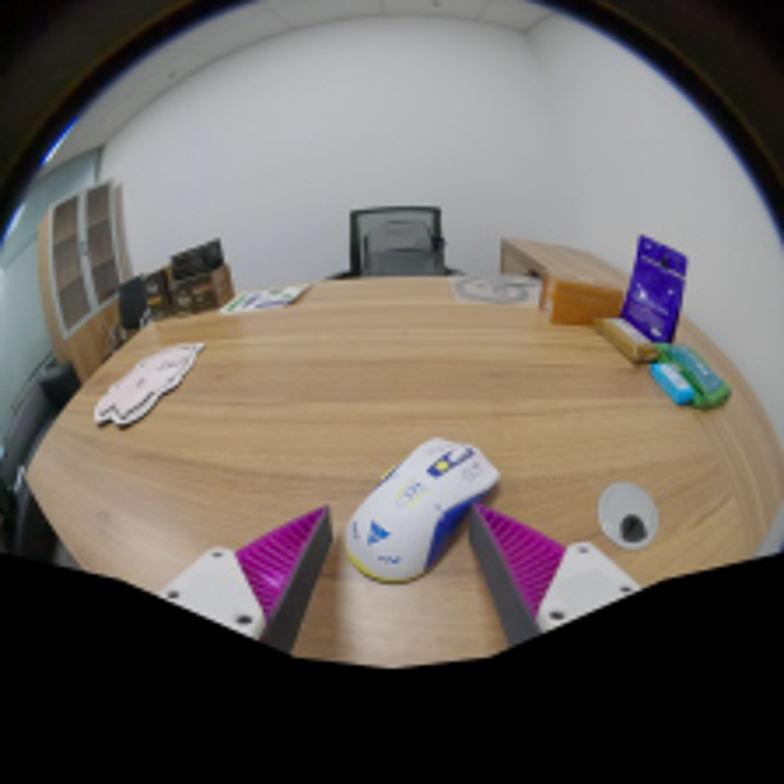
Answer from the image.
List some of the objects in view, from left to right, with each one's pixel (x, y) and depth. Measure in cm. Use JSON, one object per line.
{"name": "pink cartoon mouse pad", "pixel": [152, 379], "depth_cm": 38.0}
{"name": "brown cardboard box", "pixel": [159, 285], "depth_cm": 60.2}
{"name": "brown cardboard box", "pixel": [204, 292], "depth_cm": 60.9}
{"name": "black office chair", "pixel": [404, 239], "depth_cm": 116.3}
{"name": "white computer mouse", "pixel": [407, 523], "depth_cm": 16.3}
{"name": "brown cardboard box", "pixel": [568, 302], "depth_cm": 42.7}

